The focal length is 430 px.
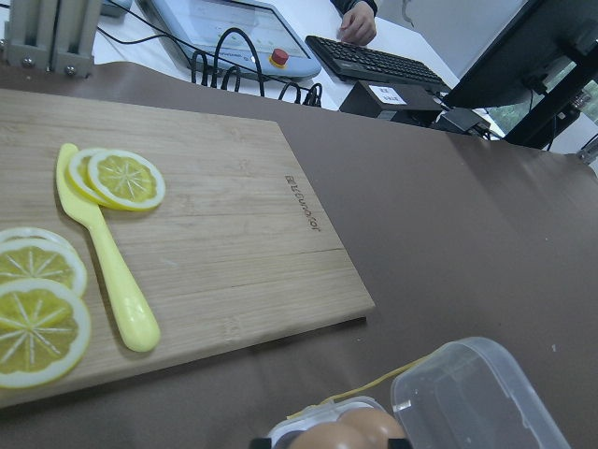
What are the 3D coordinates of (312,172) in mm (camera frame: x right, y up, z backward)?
(15, 61, -490)

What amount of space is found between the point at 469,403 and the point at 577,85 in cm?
84.3

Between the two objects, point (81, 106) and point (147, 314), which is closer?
point (147, 314)

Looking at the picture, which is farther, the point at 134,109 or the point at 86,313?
the point at 134,109

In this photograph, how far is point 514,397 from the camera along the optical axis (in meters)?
0.21

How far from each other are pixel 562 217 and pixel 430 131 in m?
0.30

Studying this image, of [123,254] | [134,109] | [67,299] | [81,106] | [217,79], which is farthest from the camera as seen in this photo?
[217,79]

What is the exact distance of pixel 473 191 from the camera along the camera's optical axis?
67.2 centimetres

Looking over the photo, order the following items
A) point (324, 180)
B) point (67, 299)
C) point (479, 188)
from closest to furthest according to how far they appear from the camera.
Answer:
point (67, 299)
point (324, 180)
point (479, 188)

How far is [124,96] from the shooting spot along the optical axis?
41.0 cm

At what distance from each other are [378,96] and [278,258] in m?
0.55

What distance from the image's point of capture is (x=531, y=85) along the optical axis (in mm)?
924

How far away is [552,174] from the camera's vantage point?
0.92 meters

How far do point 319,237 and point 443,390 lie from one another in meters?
0.18

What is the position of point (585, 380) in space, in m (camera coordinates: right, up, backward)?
(0.333, -0.178, -0.503)

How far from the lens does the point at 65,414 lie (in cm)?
23.4

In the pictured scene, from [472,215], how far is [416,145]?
0.454ft

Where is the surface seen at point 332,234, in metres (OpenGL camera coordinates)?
(0.031, -0.007, -0.413)

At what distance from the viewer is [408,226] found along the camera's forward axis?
519 mm

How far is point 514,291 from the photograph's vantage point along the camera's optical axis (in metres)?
0.55

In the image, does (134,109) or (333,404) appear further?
(134,109)

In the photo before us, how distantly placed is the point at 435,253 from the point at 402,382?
0.26 metres

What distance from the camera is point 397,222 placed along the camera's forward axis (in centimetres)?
51.3
